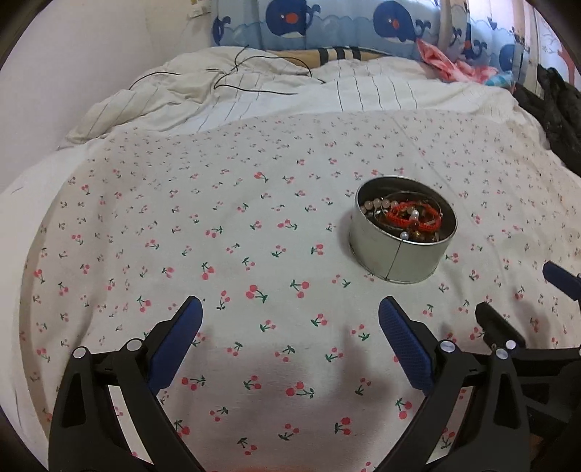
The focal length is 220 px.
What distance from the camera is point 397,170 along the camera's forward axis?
0.276 metres

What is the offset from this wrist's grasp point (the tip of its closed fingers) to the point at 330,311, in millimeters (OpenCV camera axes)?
(32, 23, 33)

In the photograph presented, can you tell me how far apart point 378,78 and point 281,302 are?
0.650 m

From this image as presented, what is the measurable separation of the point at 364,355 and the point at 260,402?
0.080 meters

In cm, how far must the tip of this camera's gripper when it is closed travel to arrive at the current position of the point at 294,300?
4.6

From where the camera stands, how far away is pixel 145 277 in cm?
19.9

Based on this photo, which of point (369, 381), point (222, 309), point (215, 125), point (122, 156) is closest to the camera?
point (369, 381)

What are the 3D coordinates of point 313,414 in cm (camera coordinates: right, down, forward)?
(1.6, 11.7, 11.3)

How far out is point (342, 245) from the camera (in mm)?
204

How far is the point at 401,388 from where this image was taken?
11.5 centimetres

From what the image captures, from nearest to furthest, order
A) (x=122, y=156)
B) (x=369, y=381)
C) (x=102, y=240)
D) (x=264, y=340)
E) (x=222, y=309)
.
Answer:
1. (x=369, y=381)
2. (x=264, y=340)
3. (x=222, y=309)
4. (x=102, y=240)
5. (x=122, y=156)

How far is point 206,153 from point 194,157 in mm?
23

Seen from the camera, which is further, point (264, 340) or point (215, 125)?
point (215, 125)

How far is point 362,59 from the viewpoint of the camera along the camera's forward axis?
0.689 metres

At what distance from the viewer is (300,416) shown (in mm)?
112

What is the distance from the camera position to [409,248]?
147mm

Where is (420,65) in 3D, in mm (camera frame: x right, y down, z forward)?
(555, -720, 606)

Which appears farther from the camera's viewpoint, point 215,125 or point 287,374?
point 215,125

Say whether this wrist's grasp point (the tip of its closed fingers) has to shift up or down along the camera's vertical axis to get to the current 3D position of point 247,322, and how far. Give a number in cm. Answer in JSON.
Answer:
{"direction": "down", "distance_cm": 3.3}

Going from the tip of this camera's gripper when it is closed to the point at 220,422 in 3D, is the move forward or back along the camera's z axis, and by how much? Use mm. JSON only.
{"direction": "back", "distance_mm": 22}

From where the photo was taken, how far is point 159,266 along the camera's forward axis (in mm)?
207

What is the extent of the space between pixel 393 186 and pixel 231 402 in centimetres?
23.8

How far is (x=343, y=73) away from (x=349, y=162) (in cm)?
56.5

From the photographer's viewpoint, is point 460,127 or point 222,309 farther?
point 460,127

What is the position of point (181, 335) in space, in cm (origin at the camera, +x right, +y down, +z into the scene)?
(-4.6, 4.3, 8.2)

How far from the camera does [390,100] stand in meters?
0.471

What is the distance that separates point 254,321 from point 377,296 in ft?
0.331
